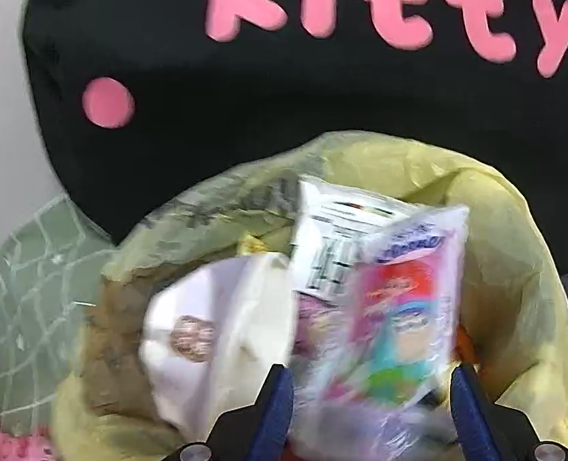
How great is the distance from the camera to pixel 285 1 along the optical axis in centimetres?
24.8

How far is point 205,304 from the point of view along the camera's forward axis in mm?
210

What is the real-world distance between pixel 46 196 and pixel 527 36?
476 mm

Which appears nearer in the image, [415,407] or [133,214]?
[415,407]

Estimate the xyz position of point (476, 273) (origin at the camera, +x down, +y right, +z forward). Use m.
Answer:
(0.017, 0.079, 0.160)

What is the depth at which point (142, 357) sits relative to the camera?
199mm

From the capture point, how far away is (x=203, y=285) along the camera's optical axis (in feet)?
0.707

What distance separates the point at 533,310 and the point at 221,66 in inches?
8.91

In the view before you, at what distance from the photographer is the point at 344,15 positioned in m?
0.248

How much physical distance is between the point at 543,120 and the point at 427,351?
268mm

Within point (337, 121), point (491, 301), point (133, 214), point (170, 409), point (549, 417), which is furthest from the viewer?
point (133, 214)

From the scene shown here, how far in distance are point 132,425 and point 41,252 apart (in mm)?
303

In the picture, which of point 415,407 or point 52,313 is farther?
point 52,313

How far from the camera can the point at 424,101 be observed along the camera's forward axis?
26.4cm

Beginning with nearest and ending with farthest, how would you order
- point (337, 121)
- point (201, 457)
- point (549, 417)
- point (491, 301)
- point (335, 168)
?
point (201, 457) → point (549, 417) → point (491, 301) → point (335, 168) → point (337, 121)

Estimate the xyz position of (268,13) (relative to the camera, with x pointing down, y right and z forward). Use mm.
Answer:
(-141, -16, 250)

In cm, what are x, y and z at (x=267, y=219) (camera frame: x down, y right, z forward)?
(-0.7, -1.0, 26.0)

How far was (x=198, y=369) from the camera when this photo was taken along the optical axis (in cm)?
18.9

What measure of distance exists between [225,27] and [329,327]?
202 mm

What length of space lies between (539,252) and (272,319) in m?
0.113

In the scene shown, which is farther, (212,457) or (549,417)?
(549,417)

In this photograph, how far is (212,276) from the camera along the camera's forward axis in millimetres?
214

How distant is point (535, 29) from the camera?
251mm
